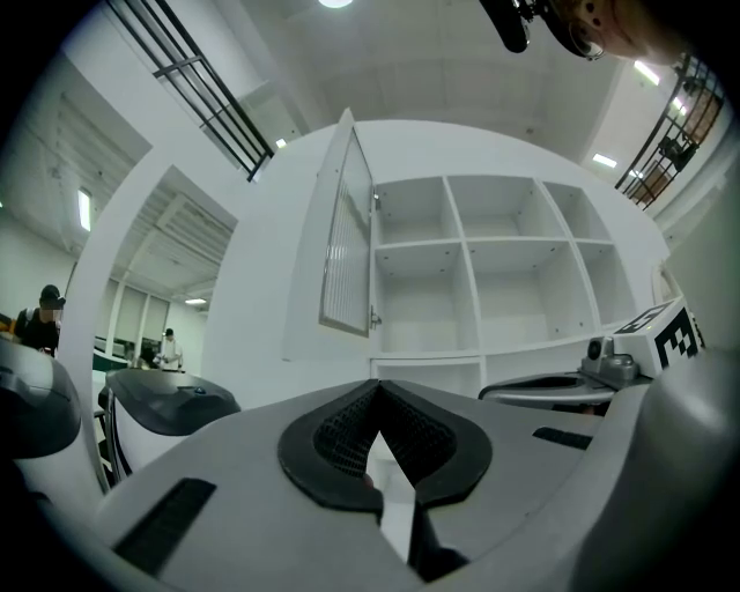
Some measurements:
Between the point at <519, 178> and the point at <361, 345>, the one closer to the camera is the point at <361, 345>.
From the lens, the point at <359, 252> is about 0.39 metres away.
The camera's distance to the point at <463, 282> comes out to 0.50 metres.
From the lens, the point at <296, 283> is about 0.18 metres away.
The Euclidean distance from the point at <519, 178> to the point at <361, 345> measures 0.84 metres.
